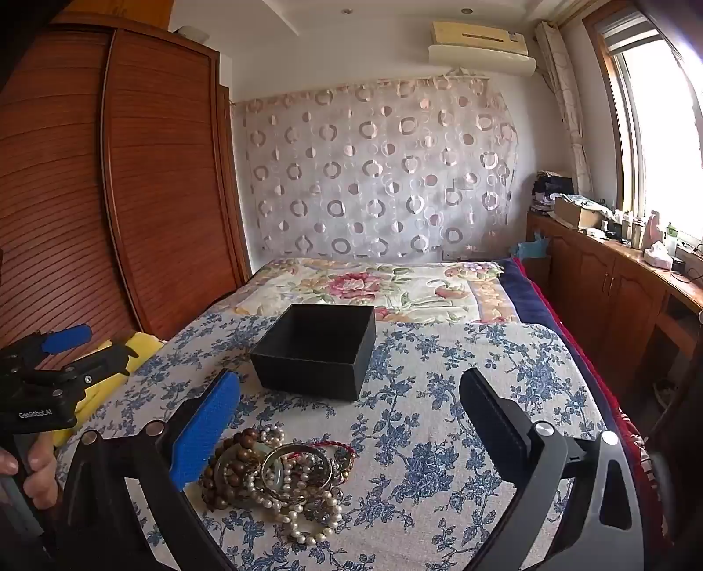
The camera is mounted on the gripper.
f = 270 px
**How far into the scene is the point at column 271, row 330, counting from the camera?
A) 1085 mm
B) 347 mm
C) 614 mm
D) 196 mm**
B) 347 mm

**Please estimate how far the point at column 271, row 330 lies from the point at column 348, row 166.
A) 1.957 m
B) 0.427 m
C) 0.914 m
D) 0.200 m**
A) 1.957 m

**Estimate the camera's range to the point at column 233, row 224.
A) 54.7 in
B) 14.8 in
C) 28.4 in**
A) 54.7 in

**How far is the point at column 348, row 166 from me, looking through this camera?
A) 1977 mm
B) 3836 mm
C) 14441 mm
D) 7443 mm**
A) 1977 mm

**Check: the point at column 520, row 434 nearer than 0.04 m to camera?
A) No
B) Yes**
A) No

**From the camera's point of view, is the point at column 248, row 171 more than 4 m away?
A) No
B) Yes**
A) No

